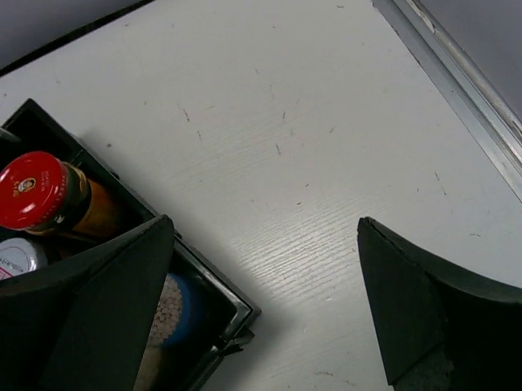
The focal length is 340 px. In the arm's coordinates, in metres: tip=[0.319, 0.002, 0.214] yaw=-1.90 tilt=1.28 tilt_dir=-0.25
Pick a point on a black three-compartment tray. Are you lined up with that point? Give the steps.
Black three-compartment tray: pixel (196, 369)
Going straight down, the gripper lands at: (322, 280)
Gap right in the picture ≈ -0.087 m
Gap up in the picture ≈ -0.074 m
Picture right, in the arm's axes = (cos(yaw), sin(yaw)) = (cos(-1.90), sin(-1.90)) = (-0.323, -0.946)
Picture up, in the arm's axes = (-sin(yaw), cos(yaw)) = (0.946, -0.323)
Move = gap right × picture right + gap up × picture up = -0.087 × (-0.323, -0.946) + (-0.074) × (0.946, -0.323) = (-0.042, 0.106) m
New position = tip + move = (0.319, 0.002) + (-0.042, 0.106) = (0.277, 0.108) m
Distance to move = √((-0.042)² + 0.106²) = 0.114 m
Lined up (within 0.02 m)? 0.114 ≥ 0.02, so no
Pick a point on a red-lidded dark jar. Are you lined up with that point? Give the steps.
Red-lidded dark jar: pixel (49, 198)
Going straight down, the gripper lands at: (322, 280)
Gap right in the picture ≈ -0.194 m
Gap up in the picture ≈ 0.047 m
Picture right, in the arm's axes = (cos(yaw), sin(yaw)) = (cos(-1.90), sin(-1.90)) = (-0.323, -0.946)
Picture up, in the arm's axes = (-sin(yaw), cos(yaw)) = (0.946, -0.323)
Move = gap right × picture right + gap up × picture up = -0.194 × (-0.323, -0.946) + 0.047 × (0.946, -0.323) = (0.107, 0.168) m
New position = tip + move = (0.319, 0.002) + (0.107, 0.168) = (0.426, 0.170) m
Distance to move = √(0.107² + 0.168²) = 0.199 m
Lined up (within 0.02 m)? 0.199 ≥ 0.02, so no
